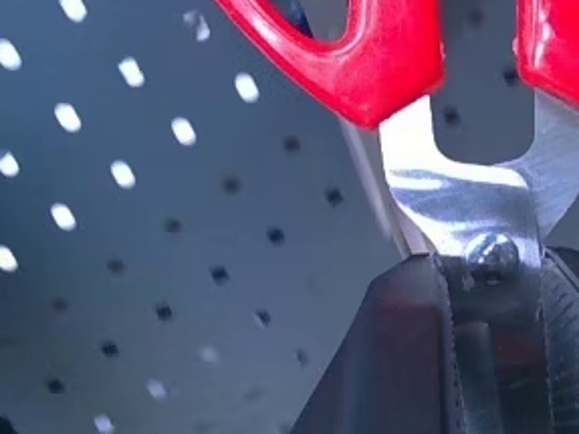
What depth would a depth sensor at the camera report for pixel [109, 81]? 246 millimetres
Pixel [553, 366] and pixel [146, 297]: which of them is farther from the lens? pixel [146, 297]
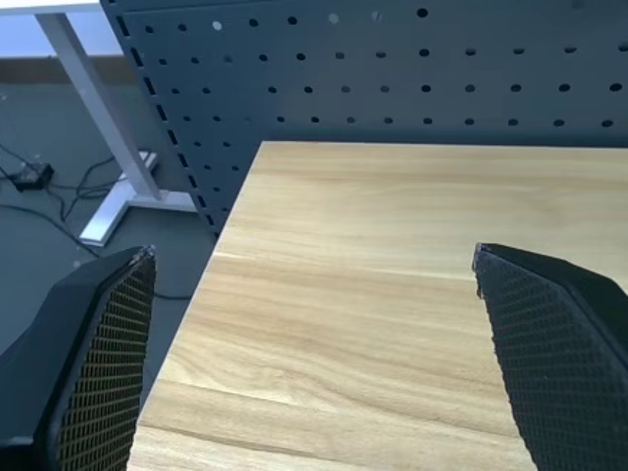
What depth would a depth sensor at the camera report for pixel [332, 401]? 290 millimetres
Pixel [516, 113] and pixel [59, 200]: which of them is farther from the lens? pixel [59, 200]
